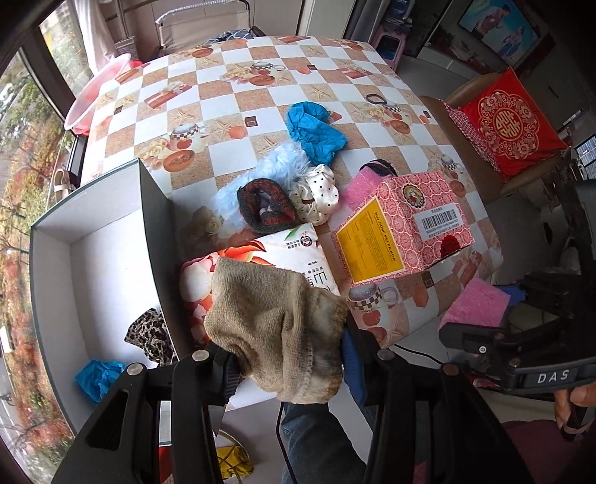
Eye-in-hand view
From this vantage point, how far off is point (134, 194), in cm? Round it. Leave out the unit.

24

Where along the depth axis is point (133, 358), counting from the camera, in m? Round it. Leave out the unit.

0.22

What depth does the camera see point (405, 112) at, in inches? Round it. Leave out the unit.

16

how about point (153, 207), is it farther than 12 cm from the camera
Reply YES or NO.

YES

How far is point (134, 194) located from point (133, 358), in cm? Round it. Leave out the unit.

21

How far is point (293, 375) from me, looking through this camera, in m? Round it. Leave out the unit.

0.08

